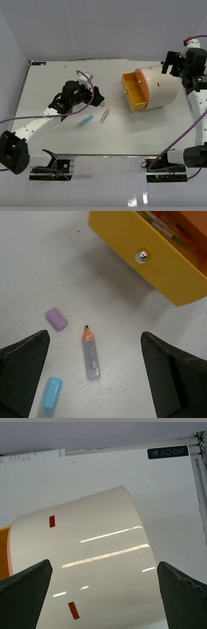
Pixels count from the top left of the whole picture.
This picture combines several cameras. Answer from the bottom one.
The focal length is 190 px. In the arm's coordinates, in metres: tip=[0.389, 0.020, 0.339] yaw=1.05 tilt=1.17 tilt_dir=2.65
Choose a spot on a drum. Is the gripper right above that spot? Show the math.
Drum: at (87, 580)
Spot straight below the gripper: (112, 575)
Gap right in the image ~ -0.027 m
Gap up in the image ~ -0.005 m
Image right, in the arm's axes = (cos(yaw), sin(yaw)) = (cos(1.05), sin(1.05)) = (0.498, 0.867)
Image up, in the arm's axes = (-sin(yaw), cos(yaw)) = (-0.867, 0.498)
Move = gap right * image right + gap up * image up = -0.027 * (0.498, 0.867) + (-0.005) * (-0.867, 0.498) = (-0.009, -0.026) m
Goal = tip + move = (0.389, 0.020) + (-0.009, -0.026) = (0.380, -0.006) m
Distance to move = sqrt((-0.009)**2 + (-0.026)**2) = 0.028 m
Lined up (within 0.02 m)? 0.028 >= 0.02, so no
